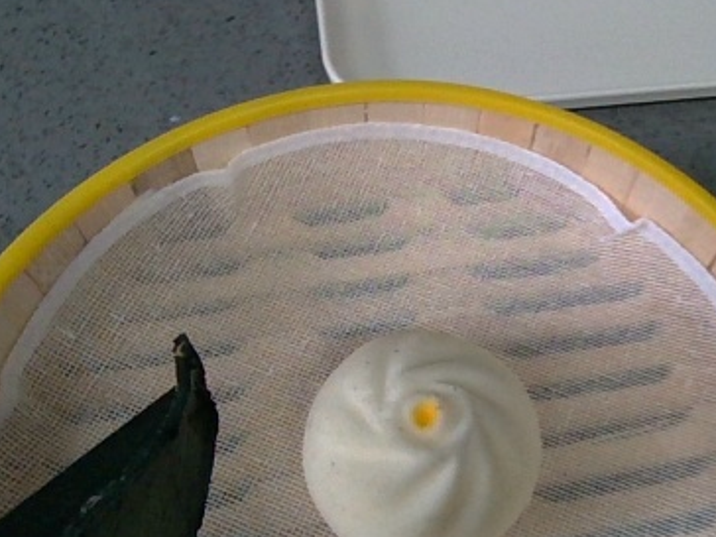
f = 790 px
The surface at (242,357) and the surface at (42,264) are 55 mm apart.
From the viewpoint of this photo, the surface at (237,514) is 200 mm away.
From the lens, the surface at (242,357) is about 222 mm away.
